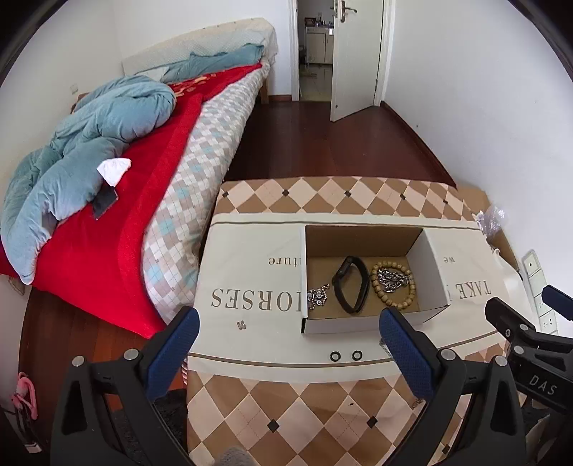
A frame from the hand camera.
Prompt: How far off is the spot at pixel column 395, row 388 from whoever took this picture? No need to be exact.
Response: ~215mm

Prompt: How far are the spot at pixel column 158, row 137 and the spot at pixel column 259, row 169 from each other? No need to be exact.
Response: ~741mm

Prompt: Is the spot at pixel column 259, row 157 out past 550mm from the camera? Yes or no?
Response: Yes

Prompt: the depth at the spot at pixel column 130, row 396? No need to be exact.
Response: ~41mm

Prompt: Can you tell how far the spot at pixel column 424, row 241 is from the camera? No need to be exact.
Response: ~271mm

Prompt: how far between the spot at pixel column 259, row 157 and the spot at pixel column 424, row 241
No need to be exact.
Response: ~1212mm

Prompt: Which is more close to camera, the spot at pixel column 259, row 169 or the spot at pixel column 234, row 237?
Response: The spot at pixel column 234, row 237

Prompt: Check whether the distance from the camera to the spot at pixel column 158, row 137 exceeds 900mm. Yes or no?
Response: No

